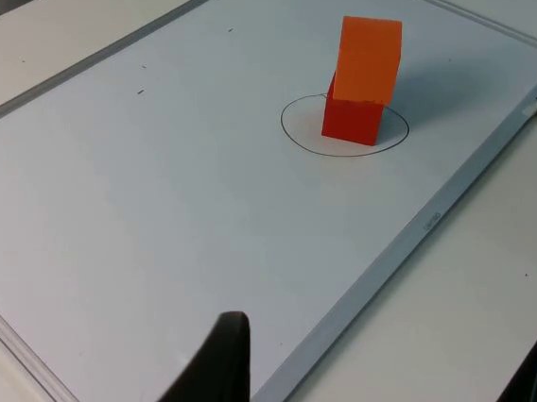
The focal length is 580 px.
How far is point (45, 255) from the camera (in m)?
0.45
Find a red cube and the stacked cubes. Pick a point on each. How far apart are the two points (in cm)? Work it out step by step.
Red cube: at (353, 122), depth: about 51.3 cm
Stacked cubes: at (360, 81), depth: about 48.1 cm
Difference across the image: about 3.0 cm
Depth difference = 51.3 - 48.1 = 3.2 cm
Straight-line distance = sqrt(difference across the image^2 + depth difference^2) = sqrt(3.0^2 + 3.2^2) = 4.4 cm
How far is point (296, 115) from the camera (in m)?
0.56
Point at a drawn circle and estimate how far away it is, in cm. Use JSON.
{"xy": [299, 137], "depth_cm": 53.7}
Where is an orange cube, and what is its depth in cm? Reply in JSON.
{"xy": [370, 58], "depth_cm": 46.7}
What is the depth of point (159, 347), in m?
0.40
